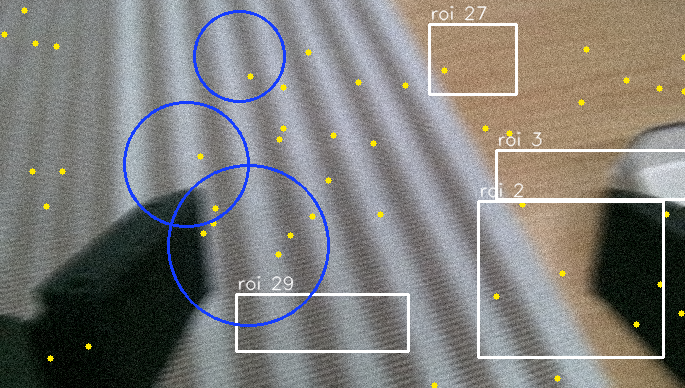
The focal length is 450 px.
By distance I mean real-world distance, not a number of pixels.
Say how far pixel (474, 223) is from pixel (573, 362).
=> 5.8 cm
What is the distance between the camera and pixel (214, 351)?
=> 14.2 cm
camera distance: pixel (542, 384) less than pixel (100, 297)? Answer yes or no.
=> No
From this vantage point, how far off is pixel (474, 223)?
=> 17.5 cm
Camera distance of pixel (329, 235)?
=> 16.8 cm
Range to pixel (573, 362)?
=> 14.7 cm
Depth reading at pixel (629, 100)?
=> 22.5 cm
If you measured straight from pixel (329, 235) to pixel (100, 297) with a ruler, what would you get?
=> 11.0 cm
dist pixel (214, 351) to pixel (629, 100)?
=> 22.8 cm
